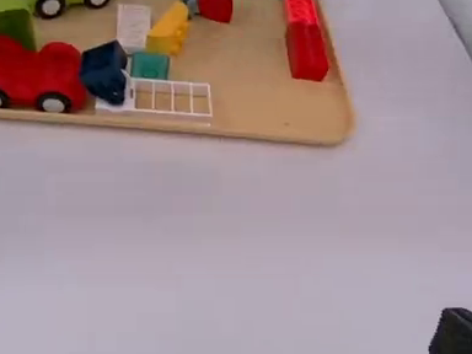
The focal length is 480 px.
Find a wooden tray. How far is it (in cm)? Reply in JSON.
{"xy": [259, 103], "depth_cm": 44.1}
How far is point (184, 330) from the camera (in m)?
0.309
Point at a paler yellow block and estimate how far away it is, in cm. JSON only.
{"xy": [167, 36], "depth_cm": 43.4}
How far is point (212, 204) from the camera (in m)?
0.370
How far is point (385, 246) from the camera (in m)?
0.372
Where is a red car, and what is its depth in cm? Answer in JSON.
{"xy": [3, 75], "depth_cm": 36.7}
